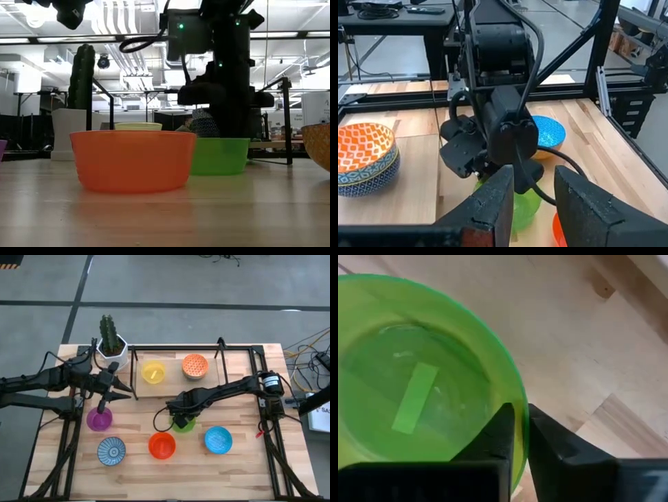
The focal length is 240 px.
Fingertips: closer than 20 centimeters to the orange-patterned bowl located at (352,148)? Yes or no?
no
